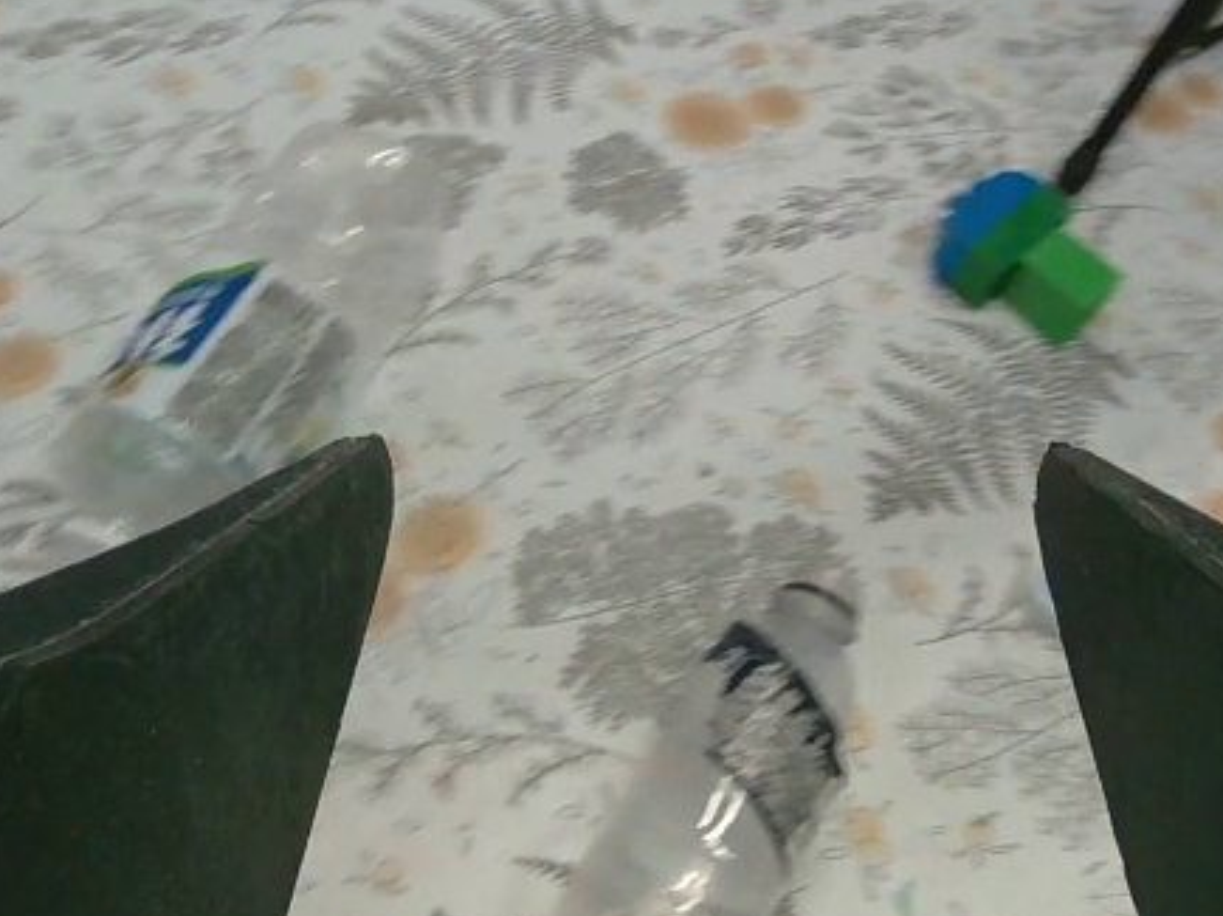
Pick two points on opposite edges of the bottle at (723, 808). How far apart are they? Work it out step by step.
True size ≈ 5.4 cm
Edge pixels: (639, 770), (803, 844)
Apparent size = √((803 − 639)² + (844 − 770)²) = 180 px
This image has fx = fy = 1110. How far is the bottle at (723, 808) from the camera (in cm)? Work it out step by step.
Depth = focal length × true size ÷ apparent size = 1110 × 5.4 ÷ 180 = 33.3 cm
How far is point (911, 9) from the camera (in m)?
0.64
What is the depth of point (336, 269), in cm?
40.3
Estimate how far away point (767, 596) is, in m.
0.42
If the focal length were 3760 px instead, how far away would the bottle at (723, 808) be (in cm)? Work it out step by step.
Depth = focal length × true size ÷ apparent size = 3760 × 5.4 ÷ 180 = 112.8 cm
